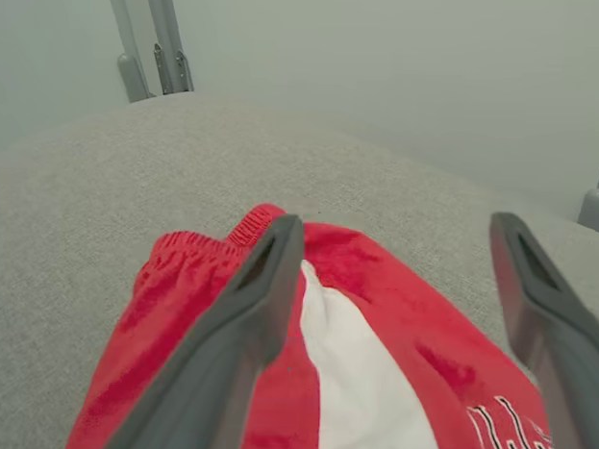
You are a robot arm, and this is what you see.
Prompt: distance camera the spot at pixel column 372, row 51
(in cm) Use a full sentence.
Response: The distance between the lens and the spot at pixel column 372, row 51 is 76.6 cm.

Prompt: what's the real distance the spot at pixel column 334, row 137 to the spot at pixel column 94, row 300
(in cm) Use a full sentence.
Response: The estimated distance from the spot at pixel column 94, row 300 to the spot at pixel column 334, row 137 is 27.9 cm.

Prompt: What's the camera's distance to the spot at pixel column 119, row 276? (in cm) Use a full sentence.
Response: From the viewpoint of this photo, the spot at pixel column 119, row 276 is 33.5 cm away.

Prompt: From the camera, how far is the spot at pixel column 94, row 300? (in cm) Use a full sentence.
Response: From the lens, the spot at pixel column 94, row 300 is about 32.2 cm away.

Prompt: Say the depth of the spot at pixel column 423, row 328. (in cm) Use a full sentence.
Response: The distance between the lens and the spot at pixel column 423, row 328 is 22.8 cm.

